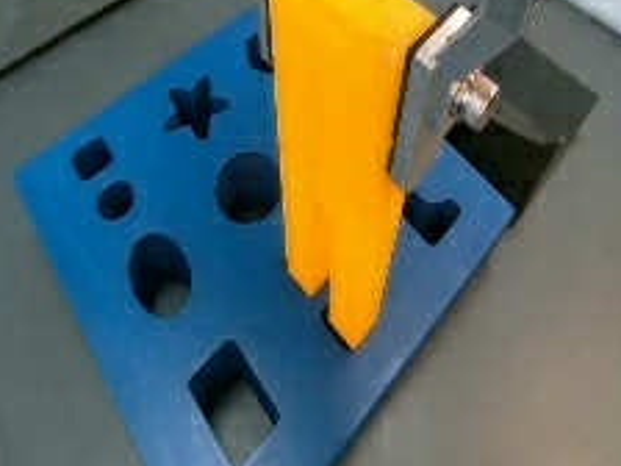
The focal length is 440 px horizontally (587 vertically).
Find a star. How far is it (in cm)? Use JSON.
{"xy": [195, 106], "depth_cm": 31.6}
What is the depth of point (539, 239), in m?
0.317
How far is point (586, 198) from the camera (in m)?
0.335
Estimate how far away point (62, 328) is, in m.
0.278
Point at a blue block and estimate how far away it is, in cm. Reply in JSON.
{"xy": [137, 203], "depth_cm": 26.3}
